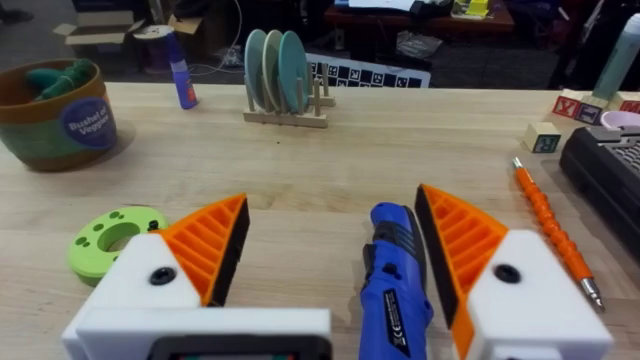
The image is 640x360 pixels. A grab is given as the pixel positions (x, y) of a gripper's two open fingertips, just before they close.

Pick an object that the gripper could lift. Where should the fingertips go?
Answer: [[515, 135], [565, 149]]

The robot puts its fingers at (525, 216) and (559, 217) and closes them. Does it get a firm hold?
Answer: Yes

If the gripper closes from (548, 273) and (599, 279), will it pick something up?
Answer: No

